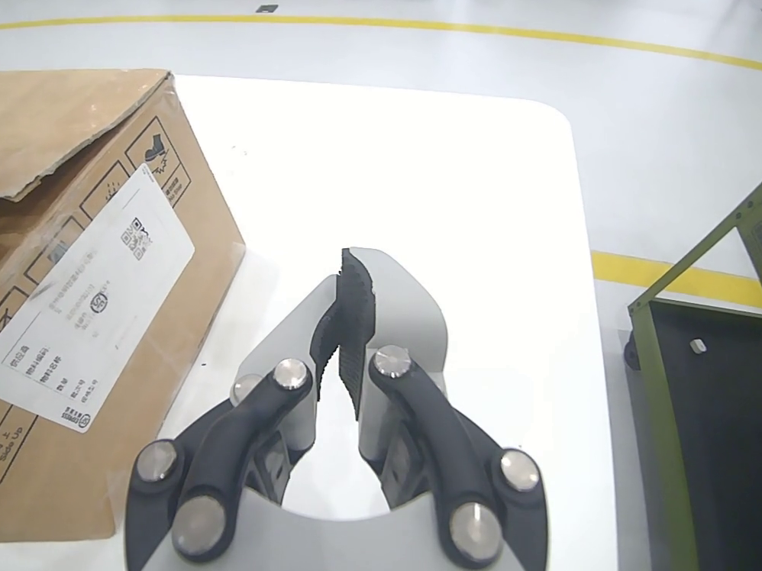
Actual length of the white printed label, please.
a. 4.7 centimeters
b. 7.8 centimeters
c. 12.8 centimeters
-> c
